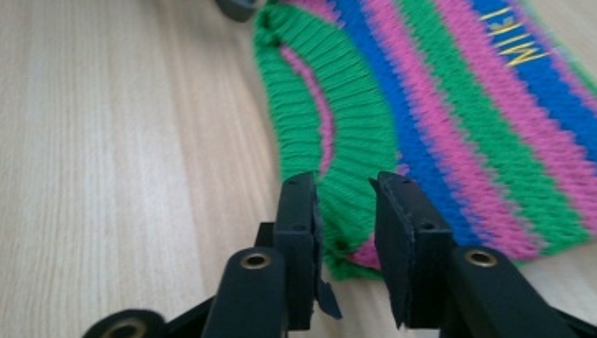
### Report the depth value at the surface at (487, 300). Roughly is fine.
approx. 5cm

### What's nearer the camera in this picture, the surface at (329, 50) or the surface at (409, 305)?
the surface at (409, 305)

### Range to the surface at (38, 201)? Roughly is fine.
approx. 14cm

### Is the surface at (230, 99) located more distant from the camera compared to the surface at (101, 297)?
yep

### the surface at (470, 126) further than 8cm from cam
yep

### Distance between the surface at (230, 99) and the surface at (329, 50) please
Roughly is fine.
approx. 5cm

### Distance from the surface at (38, 201) to the surface at (409, 305)? Roughly is fine.
approx. 14cm

### Kindly provide the distance between the surface at (101, 297) and the surface at (487, 300). Roughly is fine.
approx. 12cm

